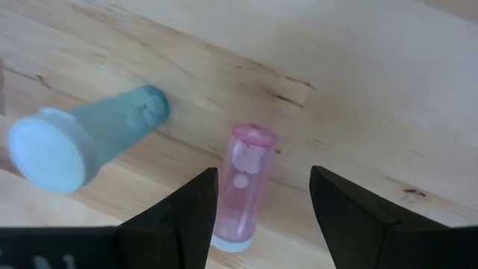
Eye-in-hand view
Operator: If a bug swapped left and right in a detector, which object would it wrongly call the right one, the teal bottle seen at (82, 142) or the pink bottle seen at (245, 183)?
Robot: the teal bottle
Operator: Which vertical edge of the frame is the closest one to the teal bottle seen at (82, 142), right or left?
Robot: left
